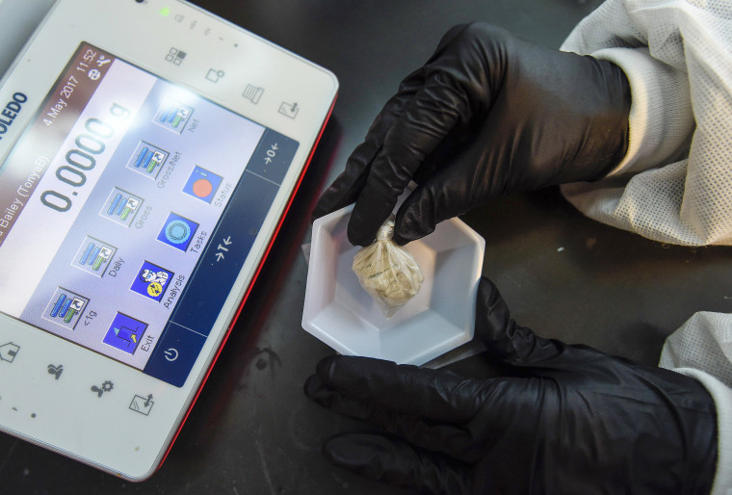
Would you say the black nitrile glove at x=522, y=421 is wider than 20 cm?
No
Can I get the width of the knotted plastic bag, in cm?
3 cm
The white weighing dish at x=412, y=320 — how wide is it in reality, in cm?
8 cm
